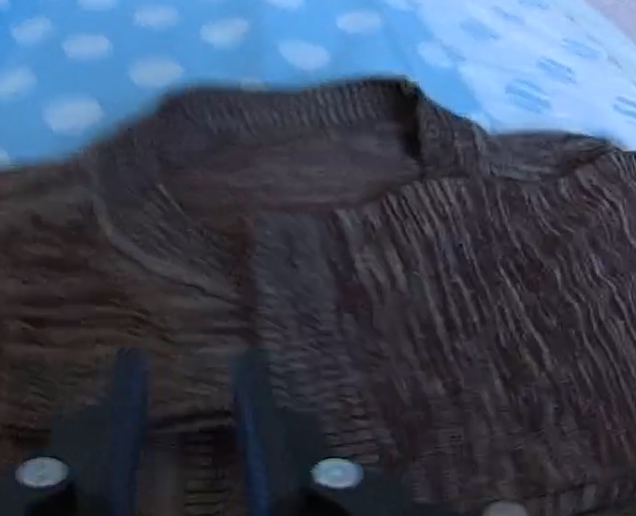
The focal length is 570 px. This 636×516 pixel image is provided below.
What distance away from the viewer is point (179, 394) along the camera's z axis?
17.5 cm

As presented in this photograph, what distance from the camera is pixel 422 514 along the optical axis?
7.7 cm

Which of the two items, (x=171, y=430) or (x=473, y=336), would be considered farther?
(x=473, y=336)

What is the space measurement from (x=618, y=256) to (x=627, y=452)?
0.290 ft

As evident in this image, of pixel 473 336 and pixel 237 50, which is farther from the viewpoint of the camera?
pixel 237 50

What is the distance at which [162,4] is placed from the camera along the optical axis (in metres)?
0.354

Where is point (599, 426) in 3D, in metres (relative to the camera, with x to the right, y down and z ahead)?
(0.103, 0.059, 0.177)

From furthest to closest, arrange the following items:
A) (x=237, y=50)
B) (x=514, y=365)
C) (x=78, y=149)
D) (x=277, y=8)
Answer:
(x=277, y=8), (x=237, y=50), (x=78, y=149), (x=514, y=365)

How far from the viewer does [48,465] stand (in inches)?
2.82

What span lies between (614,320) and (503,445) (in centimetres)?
7.7

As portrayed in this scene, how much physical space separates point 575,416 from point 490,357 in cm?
3.9

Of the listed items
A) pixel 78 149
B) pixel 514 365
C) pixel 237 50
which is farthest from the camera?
pixel 237 50

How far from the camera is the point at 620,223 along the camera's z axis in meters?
0.236

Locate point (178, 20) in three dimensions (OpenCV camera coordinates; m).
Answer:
(-0.087, -0.157, 0.339)

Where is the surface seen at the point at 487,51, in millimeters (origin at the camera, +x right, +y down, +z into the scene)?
(117, -131, 344)

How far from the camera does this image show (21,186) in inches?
8.78

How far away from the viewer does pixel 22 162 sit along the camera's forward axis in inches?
9.39

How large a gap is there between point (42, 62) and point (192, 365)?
229 mm

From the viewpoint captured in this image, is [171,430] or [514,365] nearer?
[171,430]

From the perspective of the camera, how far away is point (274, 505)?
0.076 m

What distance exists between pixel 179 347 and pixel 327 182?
3.88 inches

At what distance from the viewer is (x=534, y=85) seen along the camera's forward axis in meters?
0.327

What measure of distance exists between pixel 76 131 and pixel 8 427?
0.161 m
